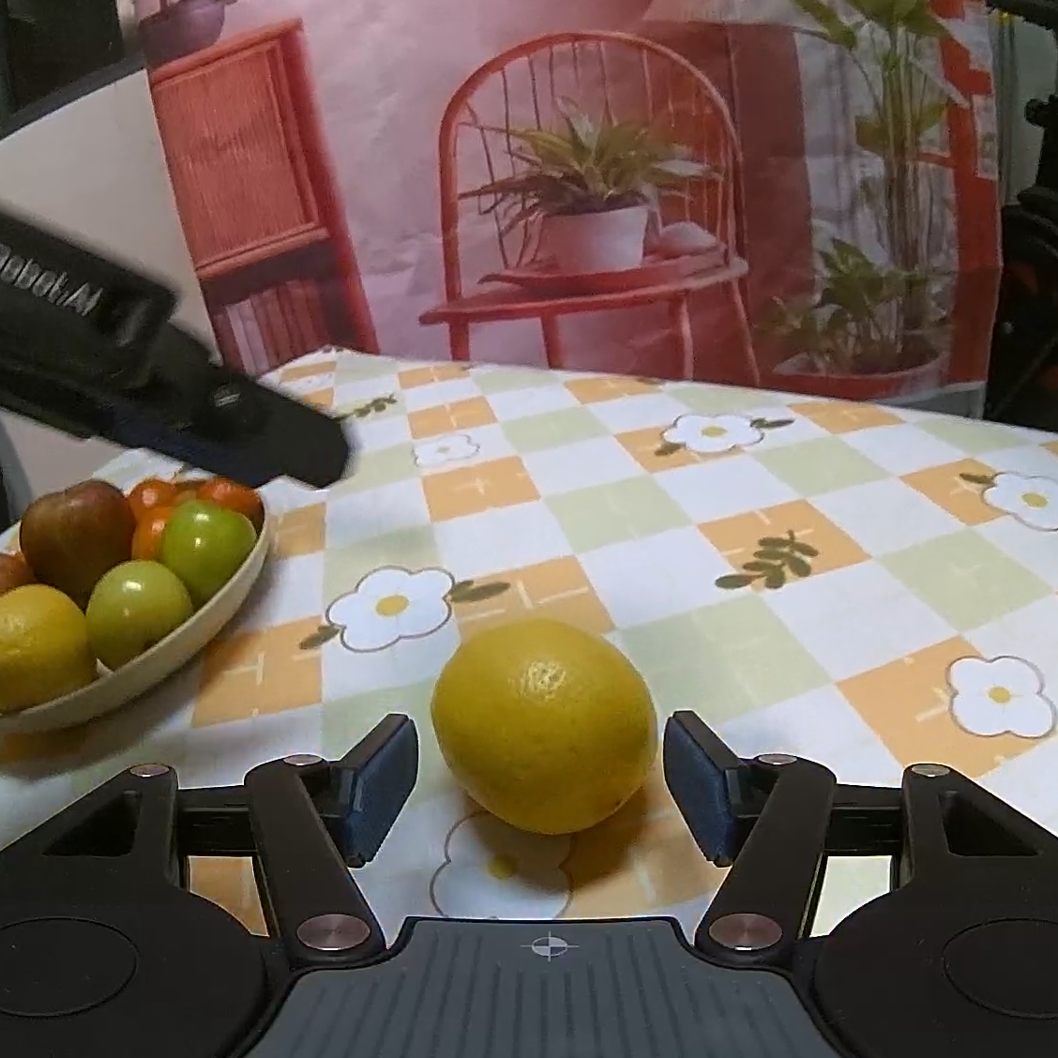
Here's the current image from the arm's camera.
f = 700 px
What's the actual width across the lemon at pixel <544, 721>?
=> 51 mm
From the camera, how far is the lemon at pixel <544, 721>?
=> 142 mm
